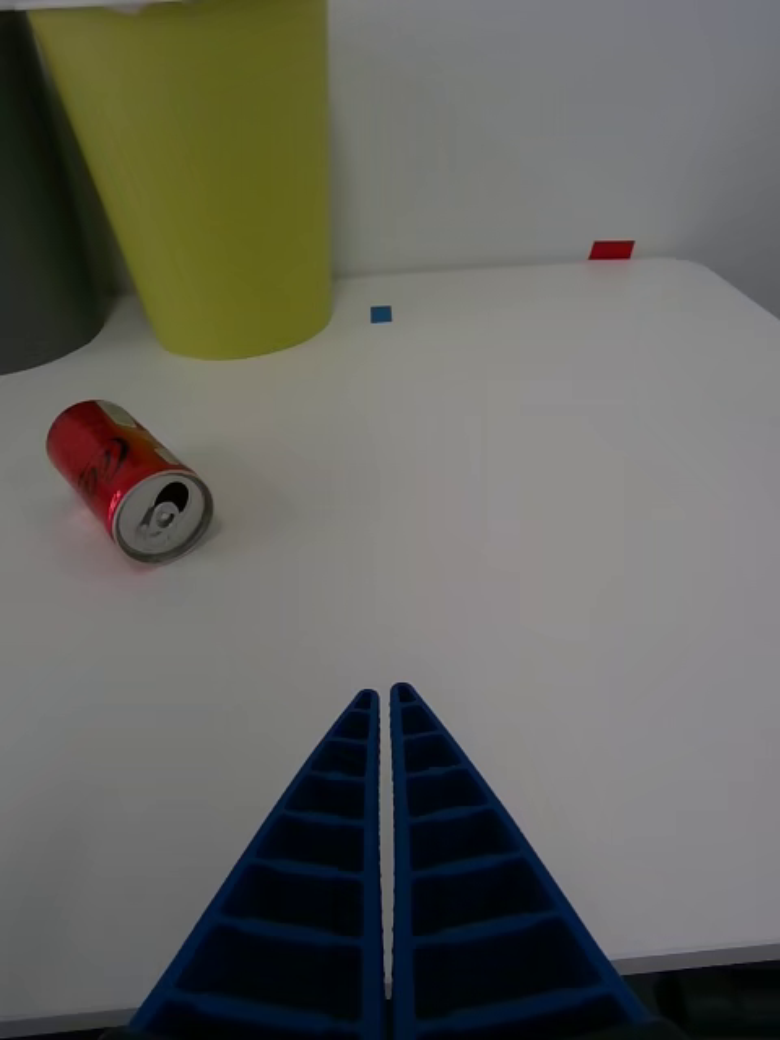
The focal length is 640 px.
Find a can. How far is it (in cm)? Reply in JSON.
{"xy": [129, 480], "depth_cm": 30.4}
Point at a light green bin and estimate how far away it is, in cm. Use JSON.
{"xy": [205, 171], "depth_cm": 42.0}
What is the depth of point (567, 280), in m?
0.630
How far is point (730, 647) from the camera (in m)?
0.274
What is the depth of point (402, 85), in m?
0.555
